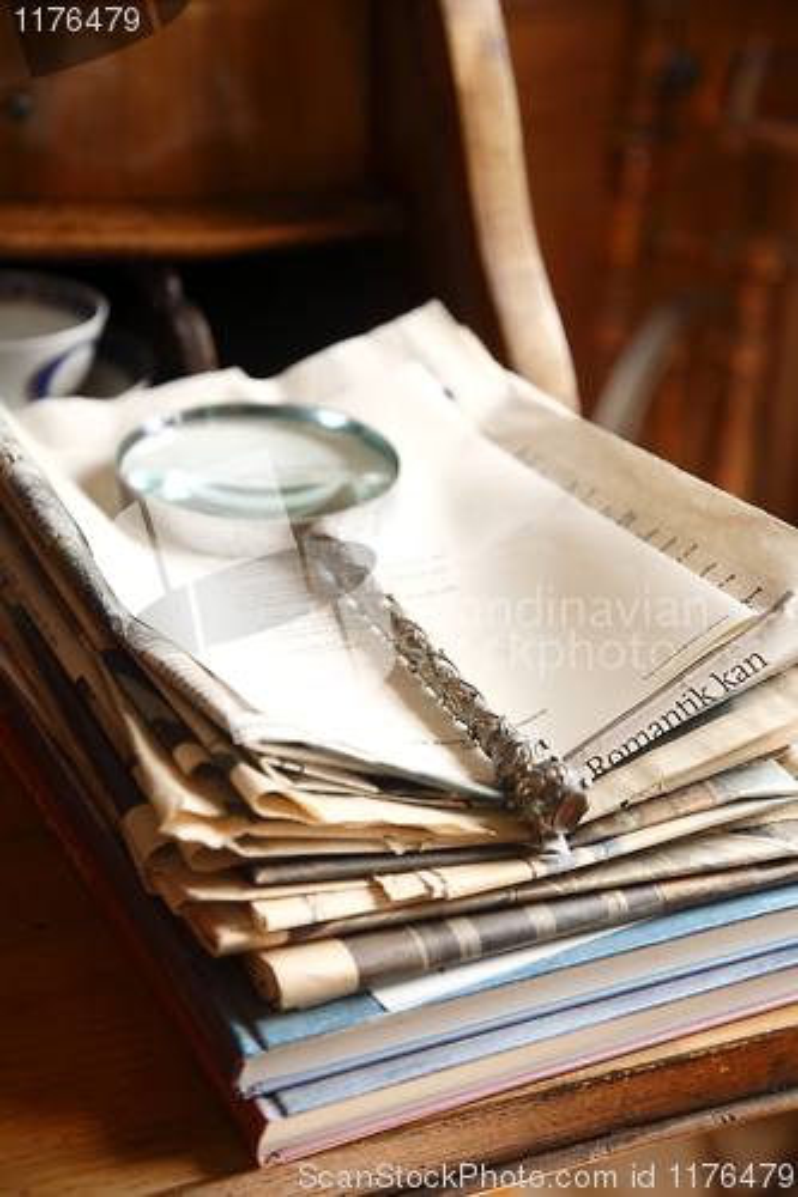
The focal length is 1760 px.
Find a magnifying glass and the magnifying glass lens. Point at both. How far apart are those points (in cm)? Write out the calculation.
Magnifying glass: at (310, 501), depth ≈ 55.9 cm
Magnifying glass lens: at (257, 463), depth ≈ 57.7 cm
Gap in the image plane ≈ 2.3 cm
Depth gap = 57.7 - 55.9 = 1.8 cm
Total distance = √(gap in the image plane² + depth gap²) = √(2.3² + 1.8²) = 2.9 cm
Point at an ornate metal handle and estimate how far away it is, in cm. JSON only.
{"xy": [463, 700], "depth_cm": 46.8}
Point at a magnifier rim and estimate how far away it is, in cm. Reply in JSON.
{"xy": [257, 412], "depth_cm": 60.5}
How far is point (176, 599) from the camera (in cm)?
50.4
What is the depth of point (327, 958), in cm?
42.1
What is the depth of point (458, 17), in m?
0.66
